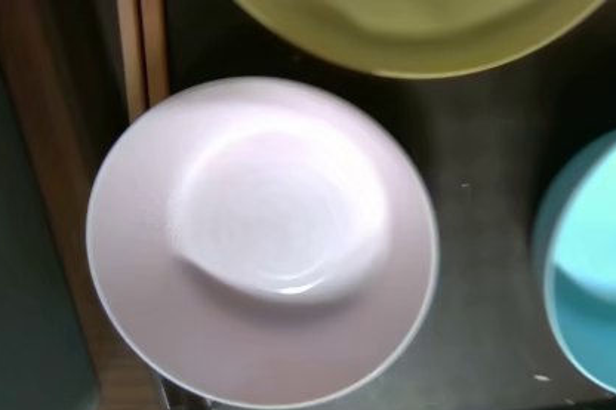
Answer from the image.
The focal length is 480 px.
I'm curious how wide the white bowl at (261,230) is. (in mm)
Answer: 118 mm
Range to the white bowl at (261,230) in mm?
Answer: 207 mm
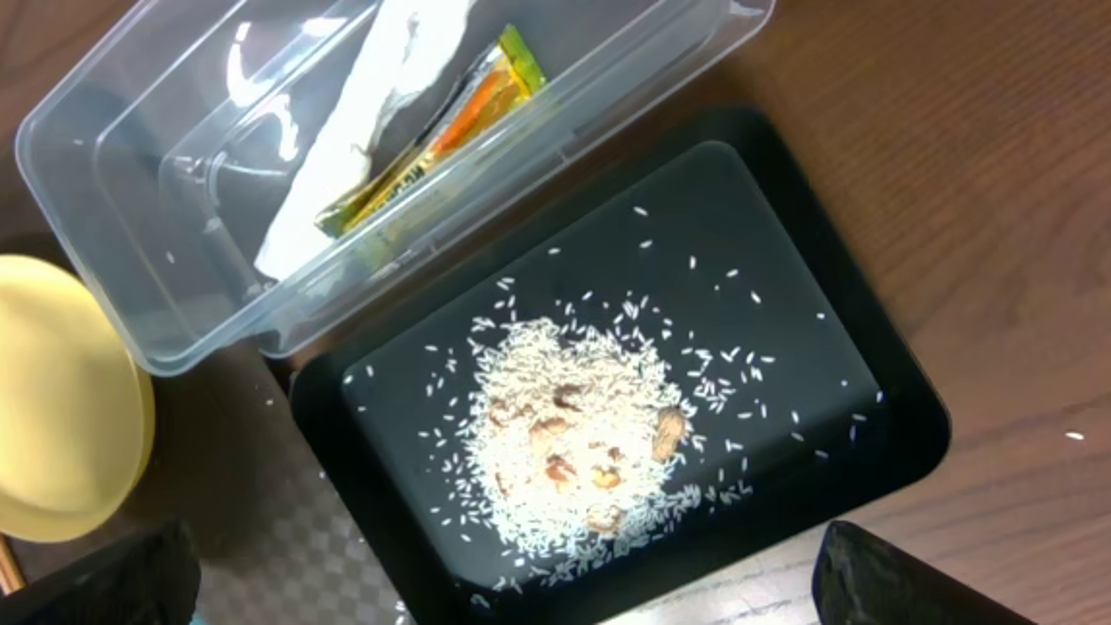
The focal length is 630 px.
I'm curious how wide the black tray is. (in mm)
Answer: 199 mm
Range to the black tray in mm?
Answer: 304 mm
